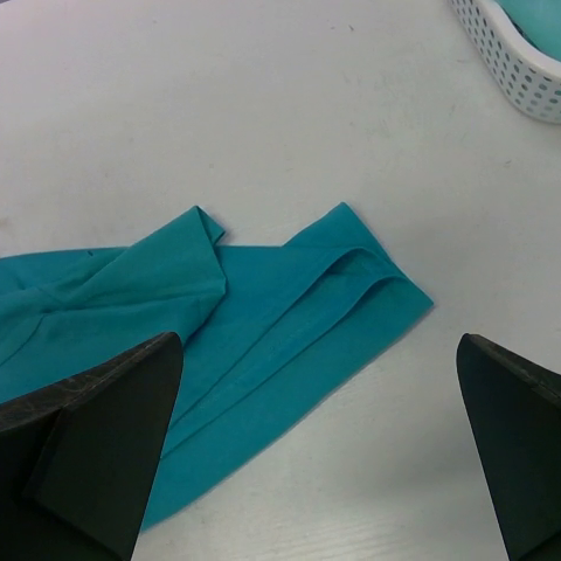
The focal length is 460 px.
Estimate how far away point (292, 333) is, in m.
0.345
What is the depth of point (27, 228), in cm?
41.0
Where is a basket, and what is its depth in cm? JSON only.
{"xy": [551, 90], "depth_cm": 31.6}
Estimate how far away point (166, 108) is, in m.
0.423
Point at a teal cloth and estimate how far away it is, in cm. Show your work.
Pixel: (276, 324)
Endpoints: (163, 228), (214, 484)
Size in pixels = √((214 - 163)² + (484 - 228)²) = 261 px
Physical size ≈ 19.8 cm
Depth = focal length · physical size / size in pixels = 460 · 19.8 / 261 = 34.9 cm
